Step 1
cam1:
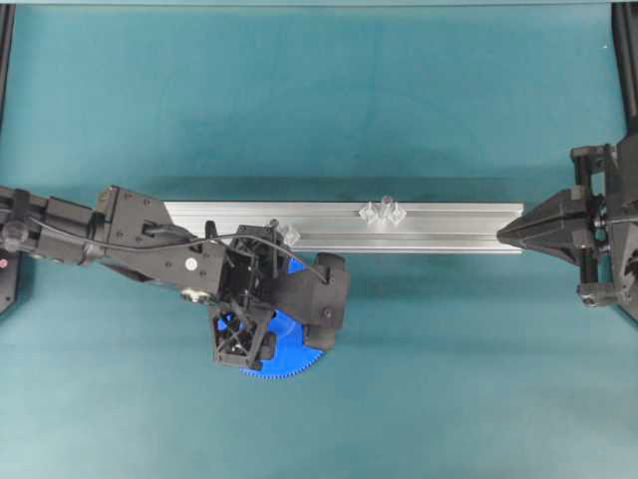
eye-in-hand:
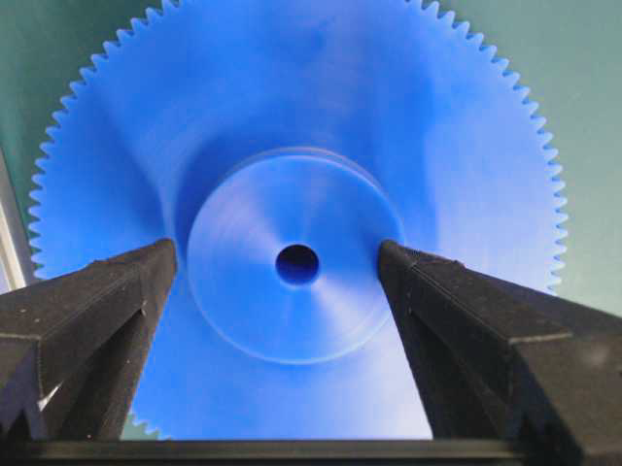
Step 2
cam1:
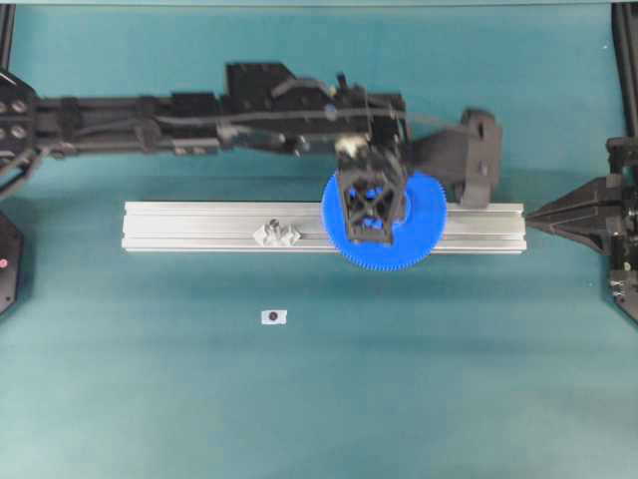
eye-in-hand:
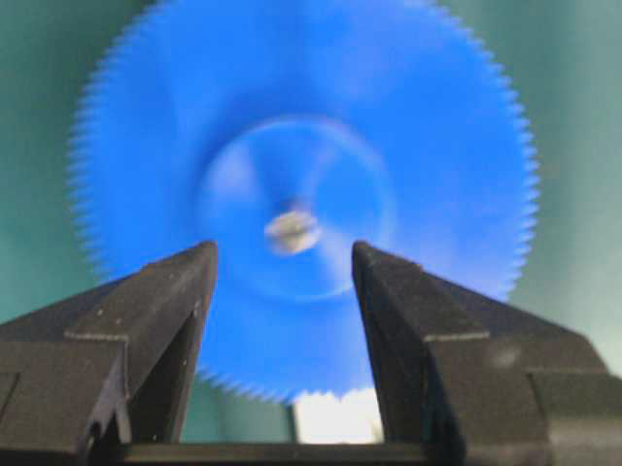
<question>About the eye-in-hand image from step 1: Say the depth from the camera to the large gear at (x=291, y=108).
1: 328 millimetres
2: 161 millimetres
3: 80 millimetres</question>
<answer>2</answer>
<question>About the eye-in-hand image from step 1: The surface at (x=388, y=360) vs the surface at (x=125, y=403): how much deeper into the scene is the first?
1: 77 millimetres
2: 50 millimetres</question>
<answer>2</answer>
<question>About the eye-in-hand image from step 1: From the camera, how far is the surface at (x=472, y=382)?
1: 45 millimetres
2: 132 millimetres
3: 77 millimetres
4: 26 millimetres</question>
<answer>2</answer>
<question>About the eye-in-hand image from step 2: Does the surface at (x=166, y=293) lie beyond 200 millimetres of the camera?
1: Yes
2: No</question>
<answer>2</answer>
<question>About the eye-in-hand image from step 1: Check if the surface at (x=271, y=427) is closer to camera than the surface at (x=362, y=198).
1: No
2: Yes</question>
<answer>1</answer>
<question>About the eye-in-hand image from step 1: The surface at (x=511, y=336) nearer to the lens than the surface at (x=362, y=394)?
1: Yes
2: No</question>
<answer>1</answer>
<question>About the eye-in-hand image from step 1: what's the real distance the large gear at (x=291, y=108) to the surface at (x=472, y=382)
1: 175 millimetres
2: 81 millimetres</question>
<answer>2</answer>
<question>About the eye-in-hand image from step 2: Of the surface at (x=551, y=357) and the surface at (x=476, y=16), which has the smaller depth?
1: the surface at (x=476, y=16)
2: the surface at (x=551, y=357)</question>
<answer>2</answer>
